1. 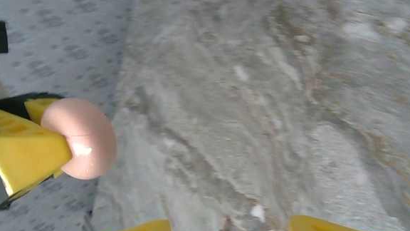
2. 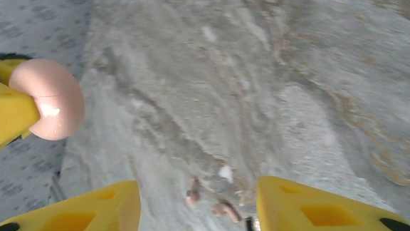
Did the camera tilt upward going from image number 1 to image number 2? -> no
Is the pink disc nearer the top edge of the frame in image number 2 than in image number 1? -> yes
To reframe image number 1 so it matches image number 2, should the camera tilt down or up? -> down
